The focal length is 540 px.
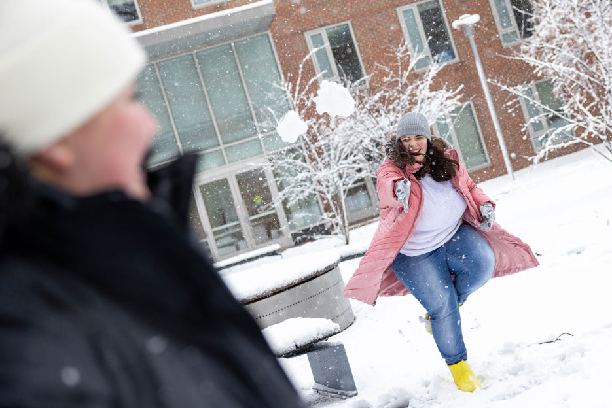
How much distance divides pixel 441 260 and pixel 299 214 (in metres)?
11.8

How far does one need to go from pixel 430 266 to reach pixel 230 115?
12.8 metres

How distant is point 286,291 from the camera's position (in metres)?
5.07

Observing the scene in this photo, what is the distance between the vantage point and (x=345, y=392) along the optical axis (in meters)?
3.94

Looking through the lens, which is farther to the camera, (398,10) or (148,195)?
(398,10)

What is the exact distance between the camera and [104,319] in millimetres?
594

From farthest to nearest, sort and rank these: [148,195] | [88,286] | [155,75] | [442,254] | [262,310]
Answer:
[155,75]
[262,310]
[442,254]
[148,195]
[88,286]

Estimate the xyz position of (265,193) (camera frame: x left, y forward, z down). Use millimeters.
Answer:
(1166, 15538, -292)

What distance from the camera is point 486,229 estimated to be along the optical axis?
3.56 metres

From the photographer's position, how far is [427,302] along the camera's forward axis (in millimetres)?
3447

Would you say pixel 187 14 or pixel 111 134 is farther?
pixel 187 14

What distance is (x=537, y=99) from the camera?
55.7 ft

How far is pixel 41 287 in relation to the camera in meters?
0.58

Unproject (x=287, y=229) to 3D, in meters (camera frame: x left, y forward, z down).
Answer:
(0.52, 15.40, 0.74)

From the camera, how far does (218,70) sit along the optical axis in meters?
15.5

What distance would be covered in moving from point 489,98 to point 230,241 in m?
8.20

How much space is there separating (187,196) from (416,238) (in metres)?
2.86

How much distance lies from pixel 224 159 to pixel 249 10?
4.15 meters

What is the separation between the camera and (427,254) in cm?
351

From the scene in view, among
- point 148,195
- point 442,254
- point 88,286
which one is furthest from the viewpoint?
point 442,254

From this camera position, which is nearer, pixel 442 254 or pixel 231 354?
pixel 231 354

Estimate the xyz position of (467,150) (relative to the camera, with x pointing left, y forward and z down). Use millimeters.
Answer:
(-5133, 17175, -1721)

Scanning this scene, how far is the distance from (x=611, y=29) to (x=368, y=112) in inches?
237
